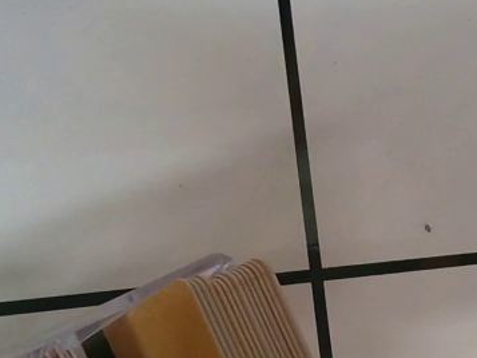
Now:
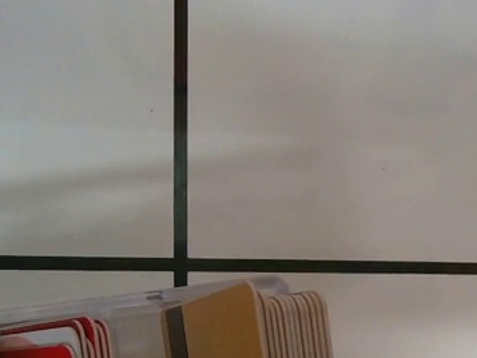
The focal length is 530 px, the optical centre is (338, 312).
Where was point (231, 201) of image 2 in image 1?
[16, 239]
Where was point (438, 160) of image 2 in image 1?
[241, 169]
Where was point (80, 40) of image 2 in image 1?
out of view
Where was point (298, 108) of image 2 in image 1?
[79, 133]
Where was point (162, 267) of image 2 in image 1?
out of view
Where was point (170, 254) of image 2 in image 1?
out of view
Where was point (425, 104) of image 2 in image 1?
[220, 112]
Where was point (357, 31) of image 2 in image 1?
[135, 44]
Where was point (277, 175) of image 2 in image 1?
[63, 206]
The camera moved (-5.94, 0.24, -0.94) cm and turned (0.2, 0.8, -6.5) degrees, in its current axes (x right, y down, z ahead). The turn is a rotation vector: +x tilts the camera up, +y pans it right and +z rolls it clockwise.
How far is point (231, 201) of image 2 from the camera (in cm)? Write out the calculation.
In image 1: (16, 239)
Lens distortion: small
With the camera's turn undone = (16, 239) rotated by (-0.2, -0.8, 6.5) degrees = (16, 204)
Shift in x = 16 − 231 = -215 px
Pixels from centre = 16 − 338 = -322 px
Depth = (focal length × move right − pixels from centre × move ahead) ÷ shift = (530 × (-5.94) − (-322) × (-0.94)) ÷ (-215) = (-3148.2 − 302.68) ÷ (-215) = -3450.88 ÷ (-215) = 16.1 cm
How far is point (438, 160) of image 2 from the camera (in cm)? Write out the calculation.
In image 1: (241, 169)
Lens distortion: small
With the camera's turn undone = (241, 169) rotated by (-0.2, -0.8, 6.5) degrees = (250, 160)
Shift in x = 250 − 438 = -188 px
Pixels from centre = 250 − 338 = -88 px
Depth = (focal length × move right − pixels from centre × move ahead) ÷ shift = (530 × (-5.94) − (-88) × (-0.94)) ÷ (-188) = (-3148.2 − 82.72) ÷ (-188) = -3230.92 ÷ (-188) = 17.2 cm
